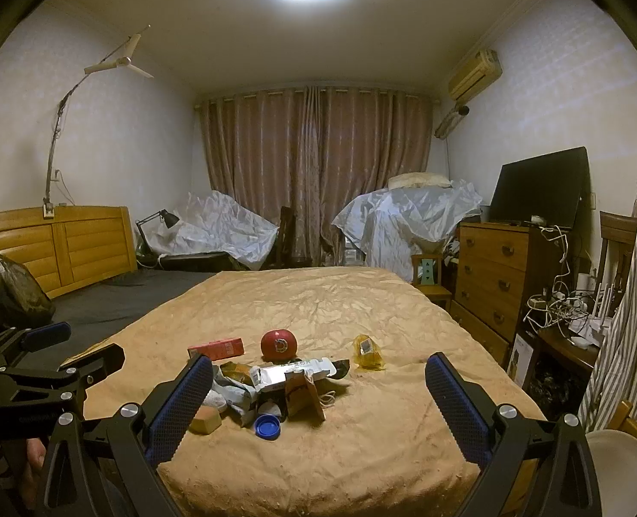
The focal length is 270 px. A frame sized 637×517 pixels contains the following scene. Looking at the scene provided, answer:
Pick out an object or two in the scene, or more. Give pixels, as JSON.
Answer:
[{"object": "dark bag", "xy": [12, 296]}]

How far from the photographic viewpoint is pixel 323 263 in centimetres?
264.3

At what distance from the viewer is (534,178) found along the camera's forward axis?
1179 millimetres

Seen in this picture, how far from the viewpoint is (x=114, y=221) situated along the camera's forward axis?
4.707ft

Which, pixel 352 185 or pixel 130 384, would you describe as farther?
pixel 352 185

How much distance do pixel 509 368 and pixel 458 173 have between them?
2.029 meters

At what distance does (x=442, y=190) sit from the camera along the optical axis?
7.046 ft

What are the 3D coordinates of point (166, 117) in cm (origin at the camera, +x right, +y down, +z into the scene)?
(-147.3, -141.7, 199.9)

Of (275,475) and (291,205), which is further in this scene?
(291,205)

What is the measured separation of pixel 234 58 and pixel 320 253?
2.210m

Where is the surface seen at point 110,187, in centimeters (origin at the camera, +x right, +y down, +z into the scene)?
(-148.3, -54.5, 140.3)

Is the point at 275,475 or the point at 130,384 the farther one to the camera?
the point at 130,384

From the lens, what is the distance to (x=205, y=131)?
255.5cm

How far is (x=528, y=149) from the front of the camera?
125.5cm

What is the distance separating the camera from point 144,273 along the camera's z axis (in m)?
1.516

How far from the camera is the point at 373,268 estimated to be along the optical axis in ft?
4.871

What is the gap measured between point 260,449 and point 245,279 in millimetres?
1120

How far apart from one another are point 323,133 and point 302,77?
726 mm
